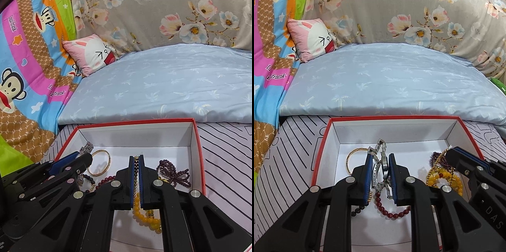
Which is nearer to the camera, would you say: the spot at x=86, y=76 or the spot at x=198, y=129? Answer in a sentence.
Depth-wise, of the spot at x=86, y=76 and the spot at x=198, y=129, the nearer is the spot at x=198, y=129.
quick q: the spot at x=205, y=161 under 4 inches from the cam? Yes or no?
no
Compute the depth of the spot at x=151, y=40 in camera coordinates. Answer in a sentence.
By my estimate, the spot at x=151, y=40 is 30 inches from the camera.
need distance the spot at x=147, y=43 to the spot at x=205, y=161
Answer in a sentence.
A straight line from the spot at x=147, y=43 to the spot at x=205, y=161 would be 38 inches long.
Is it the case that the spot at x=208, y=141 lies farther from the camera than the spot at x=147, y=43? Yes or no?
no
